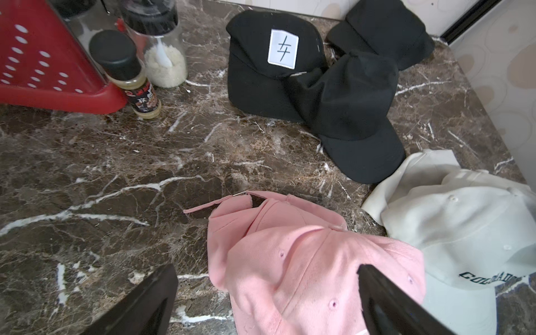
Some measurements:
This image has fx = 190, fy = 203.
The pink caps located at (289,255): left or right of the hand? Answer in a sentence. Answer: Relative to the end effector, the pink caps located at (289,255) falls on the right.
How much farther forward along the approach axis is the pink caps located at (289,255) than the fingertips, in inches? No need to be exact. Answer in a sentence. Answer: Depth-wise, along the approach, the pink caps located at (289,255) lies in front of the fingers by 2 in.
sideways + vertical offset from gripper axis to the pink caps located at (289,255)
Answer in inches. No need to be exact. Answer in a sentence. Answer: To line the gripper up with the pink caps located at (289,255) in its own frame, it should move 1 in right and 2 in down.
